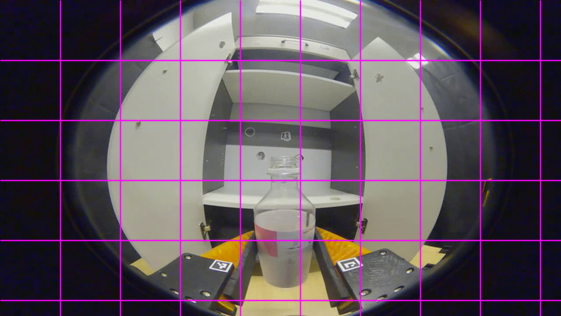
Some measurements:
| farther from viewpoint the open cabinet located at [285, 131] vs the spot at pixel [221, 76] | open cabinet located at [285, 131] |
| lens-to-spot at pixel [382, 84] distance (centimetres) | 26.6 |
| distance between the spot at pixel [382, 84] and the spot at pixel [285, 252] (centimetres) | 48.3 |
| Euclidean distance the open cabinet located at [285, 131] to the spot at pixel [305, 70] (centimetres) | 35.3 |
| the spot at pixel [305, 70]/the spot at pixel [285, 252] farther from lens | spot at pixel [305, 70] |
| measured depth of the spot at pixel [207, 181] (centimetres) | 39.0 |
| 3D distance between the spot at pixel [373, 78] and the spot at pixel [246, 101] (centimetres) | 54.4 |
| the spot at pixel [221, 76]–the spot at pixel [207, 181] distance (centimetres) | 38.2 |
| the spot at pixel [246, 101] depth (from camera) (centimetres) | 59.8 |
